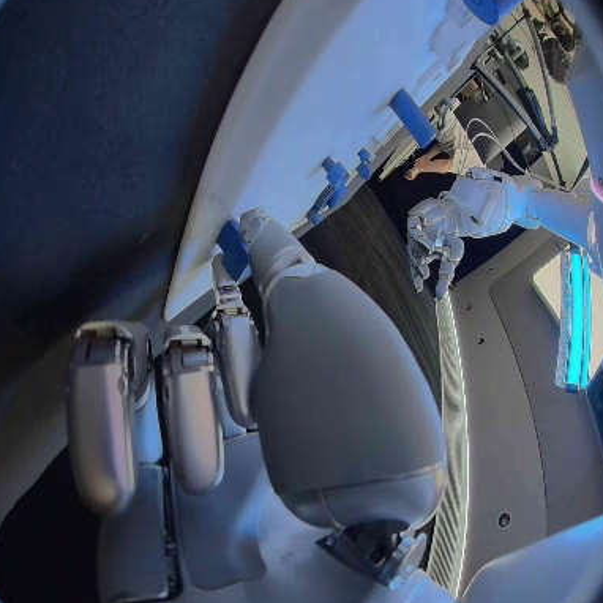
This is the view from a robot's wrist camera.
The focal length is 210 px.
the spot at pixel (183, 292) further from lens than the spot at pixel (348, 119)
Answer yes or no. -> Yes
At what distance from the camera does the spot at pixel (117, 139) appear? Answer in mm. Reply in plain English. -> About 37 millimetres.
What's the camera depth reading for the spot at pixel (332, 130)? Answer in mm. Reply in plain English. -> 101 millimetres from the camera.
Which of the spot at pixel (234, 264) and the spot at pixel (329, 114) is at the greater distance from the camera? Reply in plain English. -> The spot at pixel (234, 264) is more distant.
